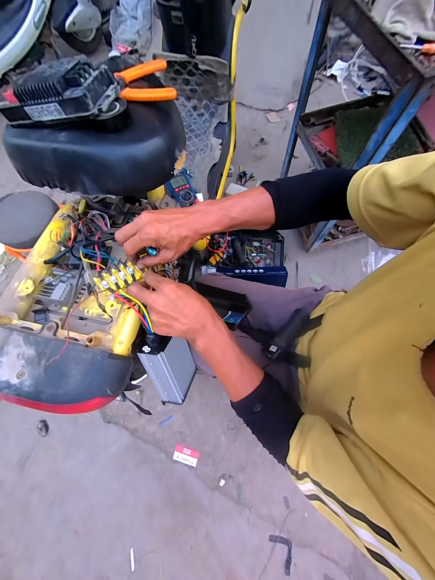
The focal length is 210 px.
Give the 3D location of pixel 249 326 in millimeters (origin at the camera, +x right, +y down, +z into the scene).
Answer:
(86, 96, 556)

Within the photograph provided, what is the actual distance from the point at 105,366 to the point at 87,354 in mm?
34

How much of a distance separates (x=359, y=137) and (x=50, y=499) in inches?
62.65

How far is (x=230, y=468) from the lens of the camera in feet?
2.482

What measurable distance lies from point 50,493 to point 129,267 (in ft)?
3.013

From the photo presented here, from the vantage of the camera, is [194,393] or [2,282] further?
[2,282]

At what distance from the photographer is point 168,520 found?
27.49 inches

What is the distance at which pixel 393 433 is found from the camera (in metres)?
0.197

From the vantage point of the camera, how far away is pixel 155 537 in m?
0.685

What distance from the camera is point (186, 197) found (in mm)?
650

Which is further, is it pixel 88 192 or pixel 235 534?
pixel 235 534

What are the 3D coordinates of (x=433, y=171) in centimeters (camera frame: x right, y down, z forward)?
(23.1, -12.7, 22.5)

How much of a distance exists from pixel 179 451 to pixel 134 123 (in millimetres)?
963

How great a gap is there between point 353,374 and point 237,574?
0.847m

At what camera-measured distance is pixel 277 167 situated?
46.06 inches

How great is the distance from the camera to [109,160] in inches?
12.03

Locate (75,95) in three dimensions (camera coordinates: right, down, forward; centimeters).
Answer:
(-18.2, -24.9, 26.9)

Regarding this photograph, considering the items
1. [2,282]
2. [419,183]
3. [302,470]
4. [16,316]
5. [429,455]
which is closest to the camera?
[429,455]

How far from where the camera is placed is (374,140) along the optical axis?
48.2cm

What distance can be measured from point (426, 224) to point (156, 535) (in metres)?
1.083

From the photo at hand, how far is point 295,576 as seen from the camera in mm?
648

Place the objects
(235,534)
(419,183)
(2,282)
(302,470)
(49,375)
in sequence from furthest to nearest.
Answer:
(2,282) > (235,534) > (49,375) > (302,470) > (419,183)

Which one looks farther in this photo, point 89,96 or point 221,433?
point 221,433
